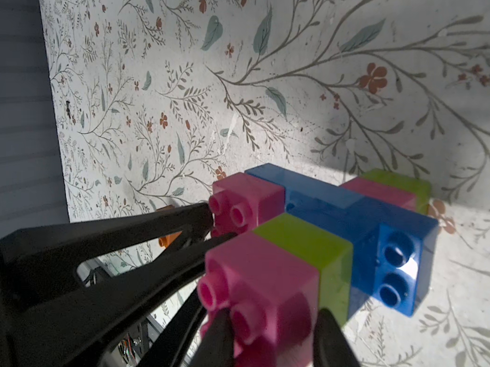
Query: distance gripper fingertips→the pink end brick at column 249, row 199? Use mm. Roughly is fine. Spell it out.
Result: fifty-eight millimetres
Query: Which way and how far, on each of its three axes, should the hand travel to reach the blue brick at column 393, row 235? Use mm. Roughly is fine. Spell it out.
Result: right by forty-two millimetres, up by eight millimetres and forward by twenty-eight millimetres
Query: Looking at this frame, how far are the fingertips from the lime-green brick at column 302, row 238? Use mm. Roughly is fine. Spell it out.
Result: twenty-six millimetres
